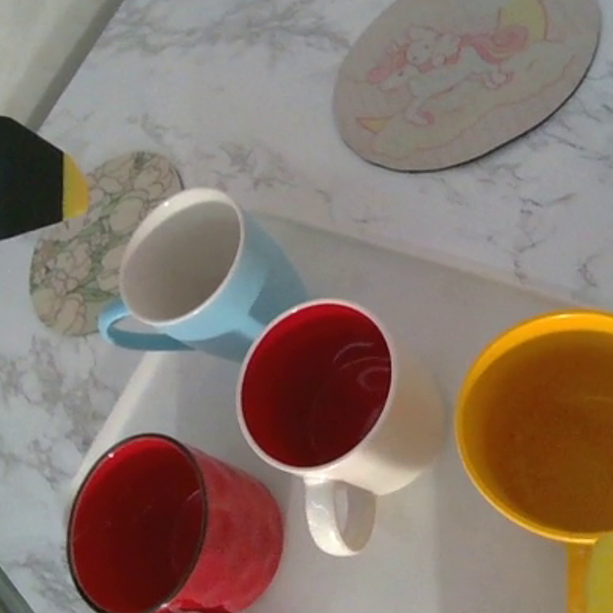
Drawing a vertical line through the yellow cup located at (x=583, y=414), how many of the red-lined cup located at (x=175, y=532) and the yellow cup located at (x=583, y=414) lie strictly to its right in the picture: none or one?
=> none
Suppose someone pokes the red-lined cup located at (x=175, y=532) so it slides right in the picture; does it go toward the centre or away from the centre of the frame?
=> toward the centre
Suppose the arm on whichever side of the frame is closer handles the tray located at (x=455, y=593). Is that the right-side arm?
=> yes
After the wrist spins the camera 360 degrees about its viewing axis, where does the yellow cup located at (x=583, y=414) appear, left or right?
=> right
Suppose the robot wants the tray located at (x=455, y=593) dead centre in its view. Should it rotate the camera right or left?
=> right
